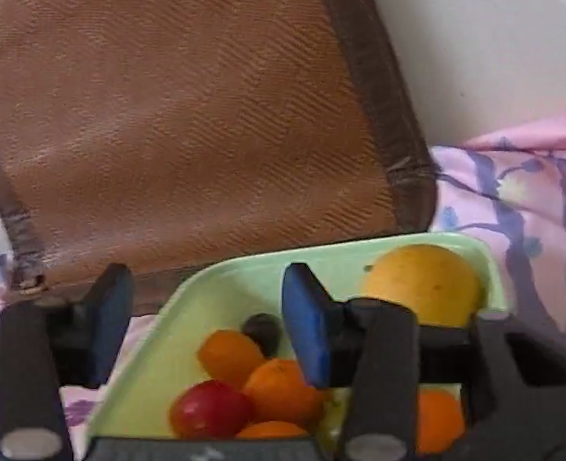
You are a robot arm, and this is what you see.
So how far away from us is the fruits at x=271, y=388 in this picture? I'd say 26.1 cm.
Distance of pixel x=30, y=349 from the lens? It's about 7.9 cm away.
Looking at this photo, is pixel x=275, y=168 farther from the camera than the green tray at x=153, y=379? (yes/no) yes
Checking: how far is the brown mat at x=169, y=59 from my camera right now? It's 42.6 cm away.
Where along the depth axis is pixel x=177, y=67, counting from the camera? It's roughly 42.7 cm from the lens.
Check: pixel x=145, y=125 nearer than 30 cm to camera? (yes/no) no
